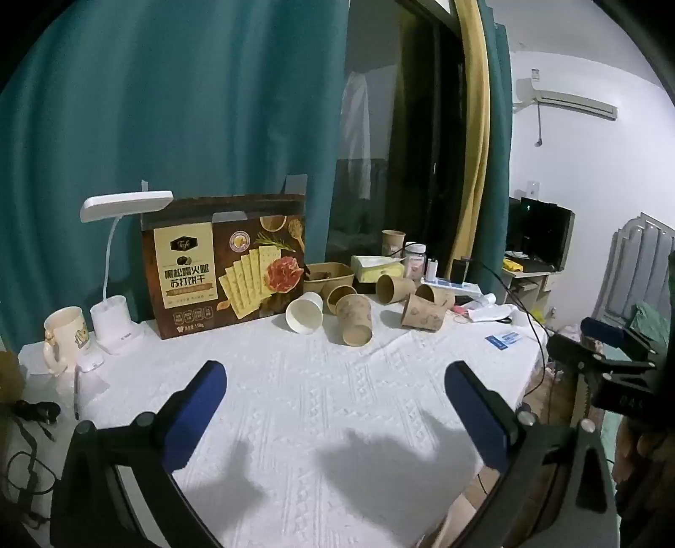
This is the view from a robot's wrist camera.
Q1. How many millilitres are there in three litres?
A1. There are 3,000 millilitres in three litres.

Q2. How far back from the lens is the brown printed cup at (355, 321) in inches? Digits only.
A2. 18.3

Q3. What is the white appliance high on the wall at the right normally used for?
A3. It is an air conditioner, used for cooling a room.

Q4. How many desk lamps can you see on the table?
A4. There is one desk lamp on the table.

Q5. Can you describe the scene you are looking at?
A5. I see a table covered with a white cloth, with a lamp, a mug, a large food box and a group of paper cups towards the back. Behind it are teal curtains and a dark window, and an air conditioner is mounted on the wall to the right. Dark gripper arms reach in from the bottom of my view.

